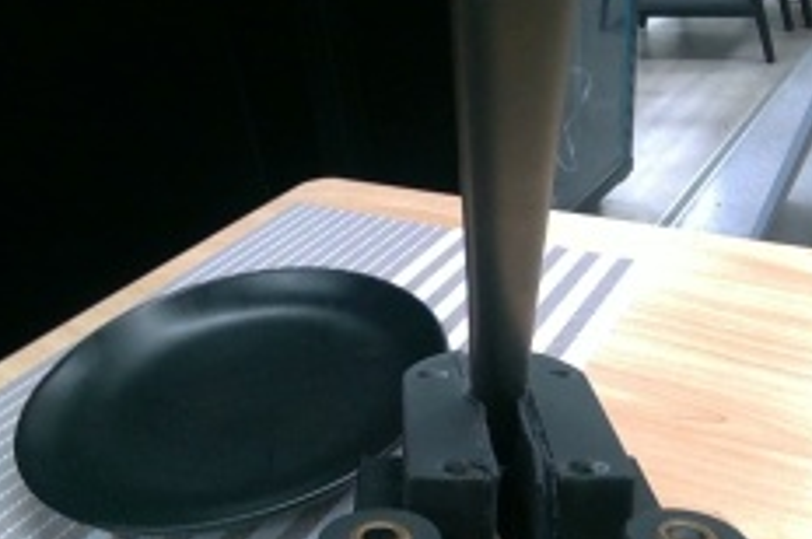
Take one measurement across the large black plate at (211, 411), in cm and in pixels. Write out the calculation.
Real size ≈ 20.8 cm
Edge pixels: (16, 461), (443, 339)
Size in the image = √((443 − 16)² + (461 − 339)²) = 444 px
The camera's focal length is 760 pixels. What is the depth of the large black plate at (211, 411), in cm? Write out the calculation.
Distance = focal length × real size / size in the image = 760 × 20.8 / 444 = 35.6 cm
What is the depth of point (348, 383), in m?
0.395
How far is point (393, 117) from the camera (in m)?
1.538
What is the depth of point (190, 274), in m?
0.537
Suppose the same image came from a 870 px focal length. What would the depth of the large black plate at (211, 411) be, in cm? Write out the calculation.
Distance = focal length × real size / size in the image = 870 × 20.8 / 444 = 40.8 cm
